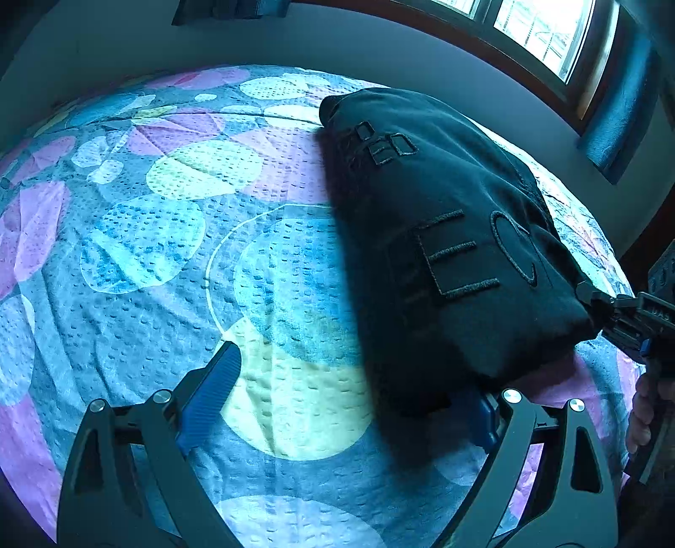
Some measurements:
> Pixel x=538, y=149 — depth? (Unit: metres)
0.660 metres
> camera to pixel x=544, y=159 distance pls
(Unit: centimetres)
68.3 centimetres
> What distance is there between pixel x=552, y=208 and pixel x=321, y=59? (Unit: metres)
0.655 metres
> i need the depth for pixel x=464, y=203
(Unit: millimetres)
116 millimetres
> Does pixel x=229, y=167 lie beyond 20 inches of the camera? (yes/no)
no
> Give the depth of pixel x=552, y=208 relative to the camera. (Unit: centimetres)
34.4 centimetres
